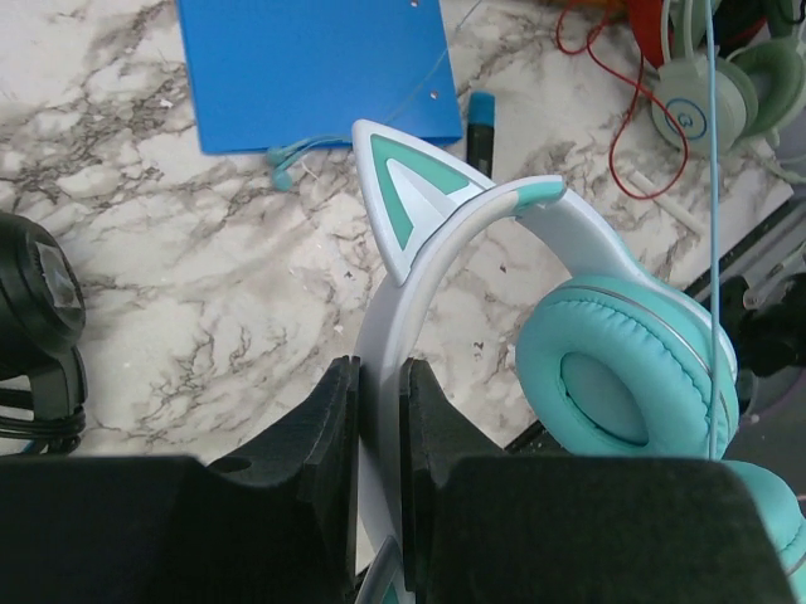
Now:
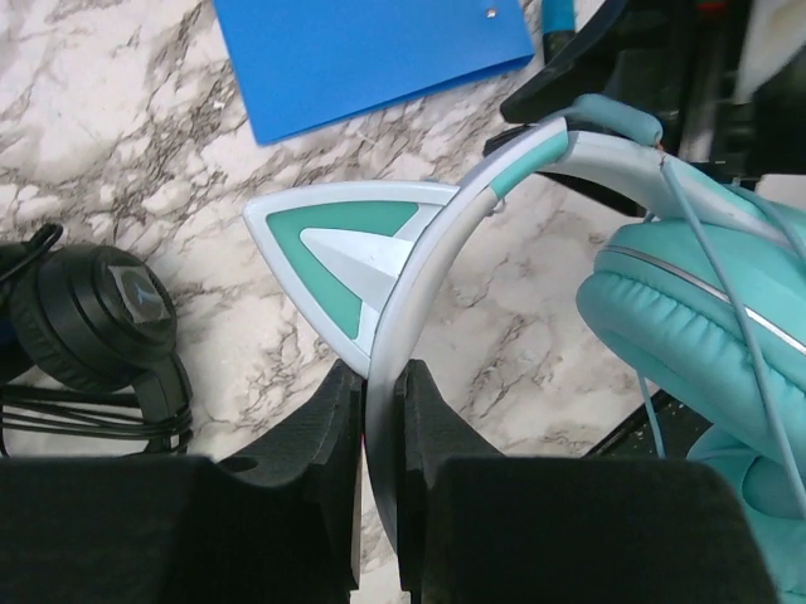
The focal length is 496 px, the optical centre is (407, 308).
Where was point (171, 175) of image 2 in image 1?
[99, 159]
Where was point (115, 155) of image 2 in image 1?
[32, 123]
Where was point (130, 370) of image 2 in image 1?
[32, 357]
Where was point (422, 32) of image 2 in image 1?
[375, 93]
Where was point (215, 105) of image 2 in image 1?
[162, 102]
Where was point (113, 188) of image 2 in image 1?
[23, 157]
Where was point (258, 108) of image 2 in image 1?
[208, 115]
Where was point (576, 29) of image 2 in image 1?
[494, 127]
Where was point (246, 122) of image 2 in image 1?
[193, 127]
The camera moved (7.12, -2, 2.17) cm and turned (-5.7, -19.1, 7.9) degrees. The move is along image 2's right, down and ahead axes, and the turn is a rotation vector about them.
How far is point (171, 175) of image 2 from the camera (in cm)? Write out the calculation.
Match in image 1: (99, 159)
Lens distortion: small
Corrected for the turn = (99, 159) rotated by (5.7, 19.1, -7.9) degrees = (271, 157)
Parallax in x = 271 - 171 = 100 px
Pixels from centre = 271 - 407 = -136 px
Depth = (focal length * move right - pixels from centre * move ahead) / parallax = (496 * 7.12 - (-136) * 2.17) / 100 = (3531.52 - (-295.12)) / 100 = 3826.64 / 100 = 38.3 cm
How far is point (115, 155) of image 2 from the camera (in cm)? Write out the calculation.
Match in image 1: (32, 123)
Lens distortion: small
Corrected for the turn = (32, 123) rotated by (5.7, 19.1, -7.9) degrees = (217, 138)
Parallax in x = 217 - 115 = 102 px
Pixels from centre = 217 - 407 = -190 px
Depth = (focal length * move right - pixels from centre * move ahead) / parallax = (496 * 7.12 - (-190) * 2.17) / 102 = (3531.52 - (-412.3)) / 102 = 3943.82 / 102 = 38.7 cm
